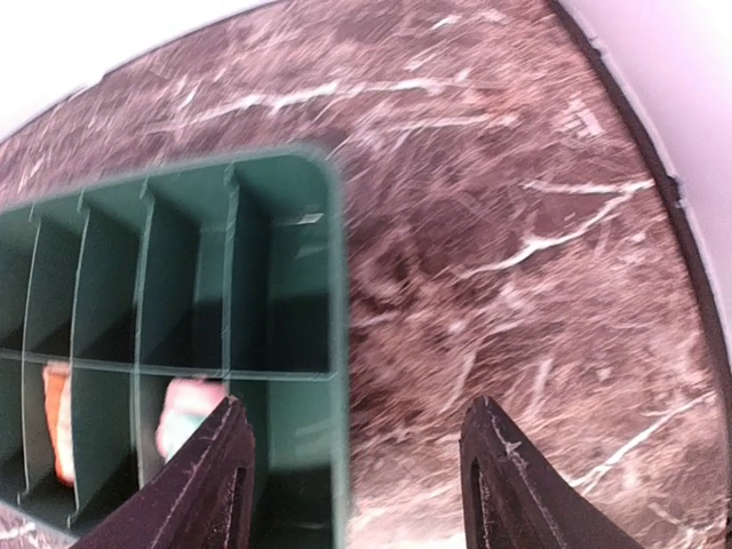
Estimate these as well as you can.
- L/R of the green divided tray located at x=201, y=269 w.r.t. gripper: Left
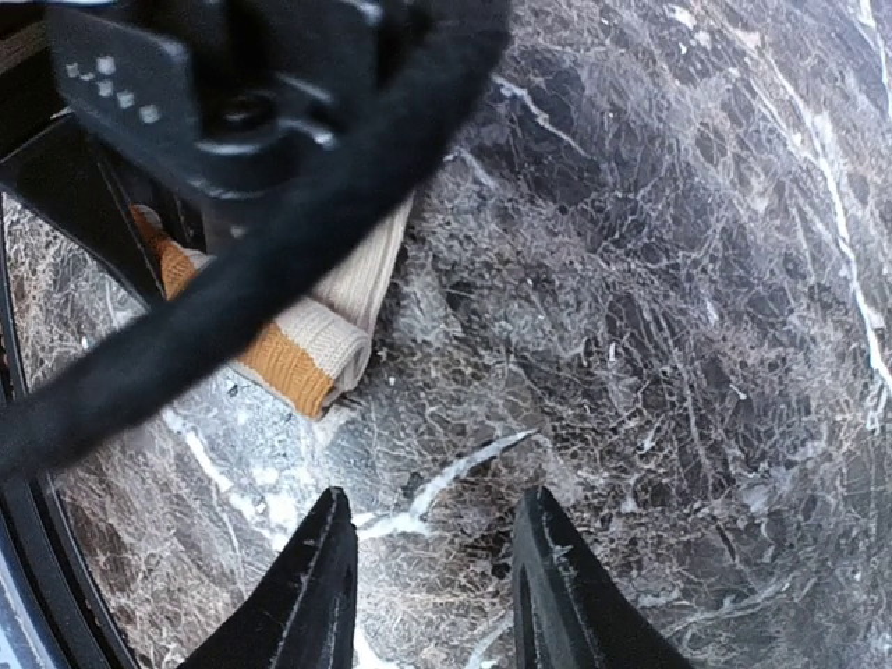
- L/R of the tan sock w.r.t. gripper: Left
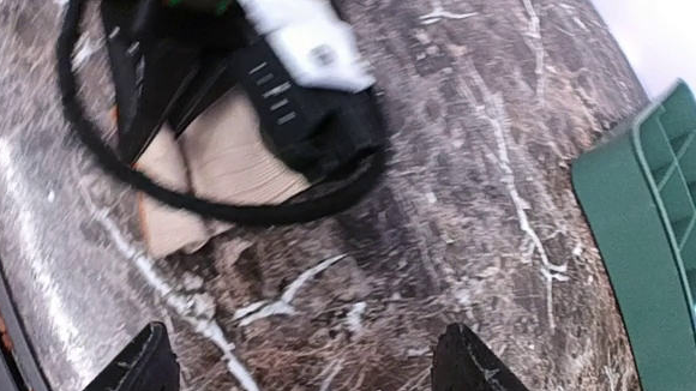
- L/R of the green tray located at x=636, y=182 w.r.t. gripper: Right
